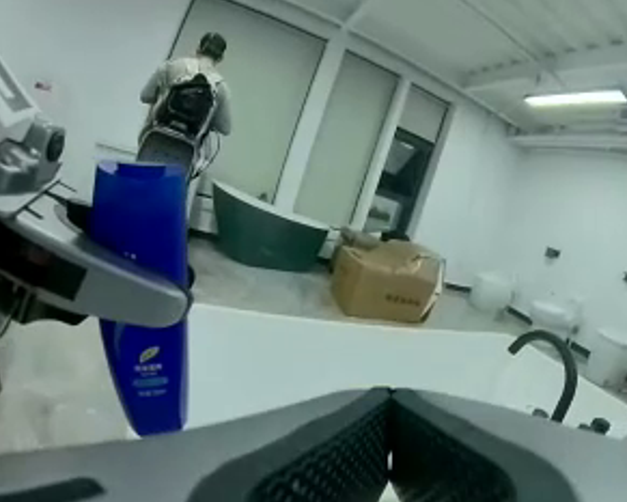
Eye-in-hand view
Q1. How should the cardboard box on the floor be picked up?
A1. Support it from underneath with both hands, since its top looks crumpled.

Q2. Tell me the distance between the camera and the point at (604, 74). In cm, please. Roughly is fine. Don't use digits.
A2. one hundred ninety-eight centimetres

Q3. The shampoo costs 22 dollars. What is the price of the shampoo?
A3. 22 dollars

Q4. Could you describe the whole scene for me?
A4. The view is tilted and shows a pale room with tall covered windows, a dark green bathtub and white fixtures along the right wall. A person with something black on their back stands at the far side, facing away. Up close, a gripper holds a blue container, and a black curved faucet rises on the right.

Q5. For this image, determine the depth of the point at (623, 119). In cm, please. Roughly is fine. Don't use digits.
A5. two hundred eleven centimetres

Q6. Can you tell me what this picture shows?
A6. A gripper holds a blue bottle above a white surface with a black faucet, in a bright room where a person stands near tall windows.

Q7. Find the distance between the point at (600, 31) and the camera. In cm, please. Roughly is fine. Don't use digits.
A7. one hundred fifty-five centimetres

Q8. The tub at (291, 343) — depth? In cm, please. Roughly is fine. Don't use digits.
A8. one hundred four centimetres

